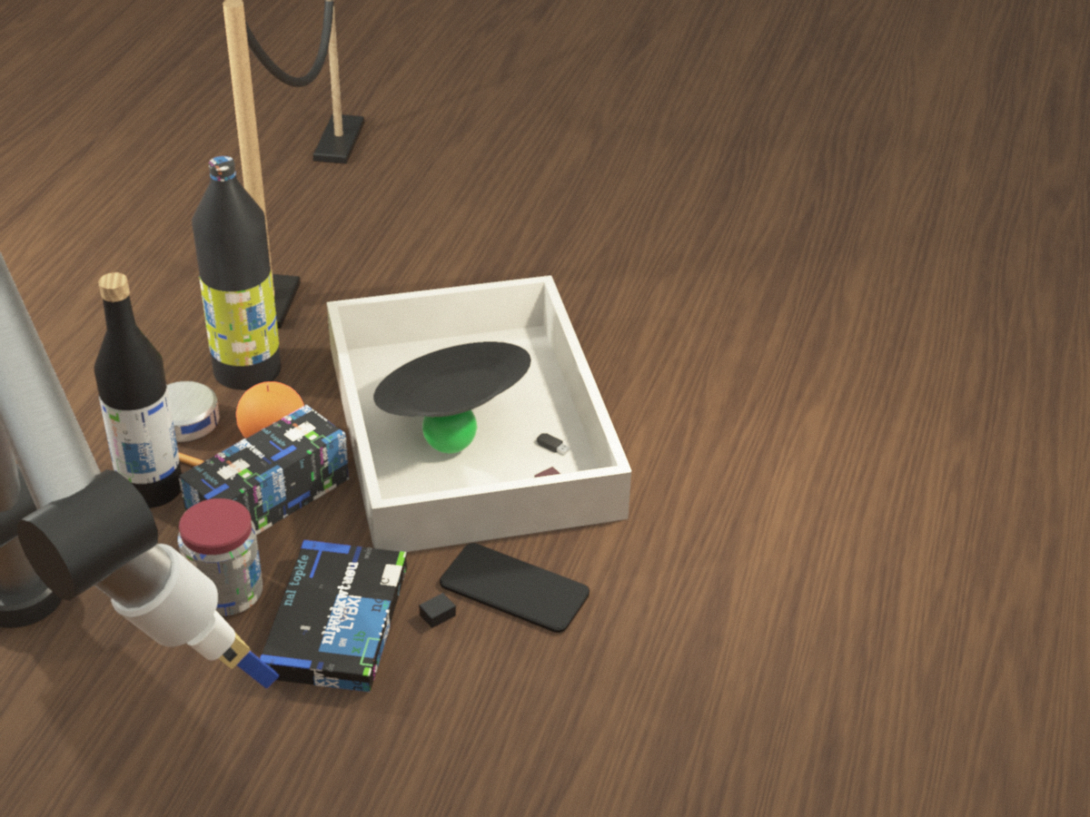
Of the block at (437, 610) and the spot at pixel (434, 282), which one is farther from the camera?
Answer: The spot at pixel (434, 282) is the farther one.
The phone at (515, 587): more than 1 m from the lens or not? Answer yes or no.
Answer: yes
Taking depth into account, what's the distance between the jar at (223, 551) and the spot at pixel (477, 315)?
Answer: I get 0.58 m.
